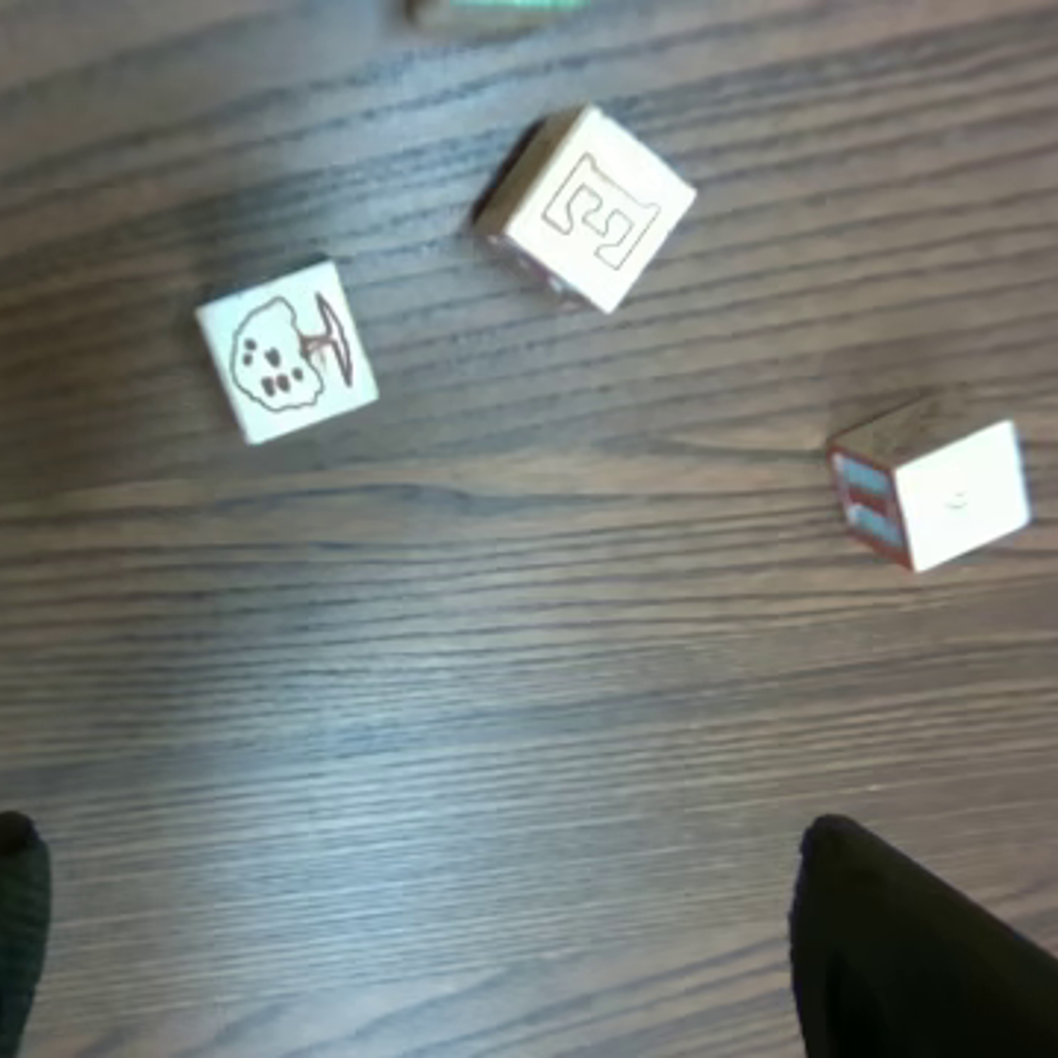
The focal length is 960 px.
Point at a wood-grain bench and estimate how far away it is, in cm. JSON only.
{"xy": [342, 648], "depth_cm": 25.1}
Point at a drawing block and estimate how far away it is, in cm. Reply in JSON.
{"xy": [286, 351], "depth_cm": 19.5}
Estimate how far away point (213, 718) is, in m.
0.25
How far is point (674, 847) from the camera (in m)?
0.29
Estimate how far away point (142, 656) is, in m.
0.24
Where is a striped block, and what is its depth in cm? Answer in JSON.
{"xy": [933, 492], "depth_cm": 22.8}
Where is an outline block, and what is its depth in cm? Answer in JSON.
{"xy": [589, 204], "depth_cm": 19.4}
